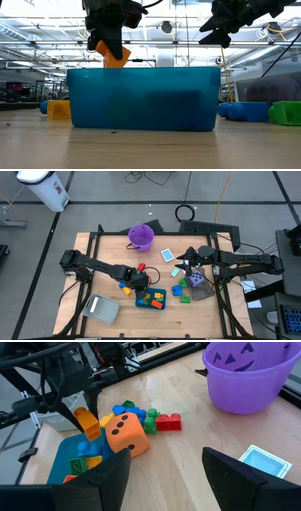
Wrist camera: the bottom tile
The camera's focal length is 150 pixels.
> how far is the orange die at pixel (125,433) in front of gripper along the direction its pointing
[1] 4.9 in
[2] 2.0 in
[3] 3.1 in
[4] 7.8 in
[4]
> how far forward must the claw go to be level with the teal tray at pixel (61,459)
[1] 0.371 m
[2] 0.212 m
[2]
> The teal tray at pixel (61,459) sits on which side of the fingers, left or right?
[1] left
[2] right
[1]
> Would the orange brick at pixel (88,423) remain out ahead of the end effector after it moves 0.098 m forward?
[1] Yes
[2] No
[1]
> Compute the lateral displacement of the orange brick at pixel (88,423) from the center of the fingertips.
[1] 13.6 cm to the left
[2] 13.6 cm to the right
[1]
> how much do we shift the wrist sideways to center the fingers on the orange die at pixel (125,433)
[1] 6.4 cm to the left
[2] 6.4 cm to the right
[1]
